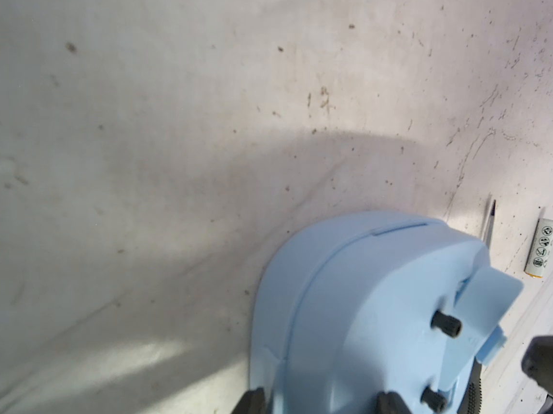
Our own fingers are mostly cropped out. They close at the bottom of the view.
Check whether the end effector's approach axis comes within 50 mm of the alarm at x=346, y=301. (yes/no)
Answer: Yes.
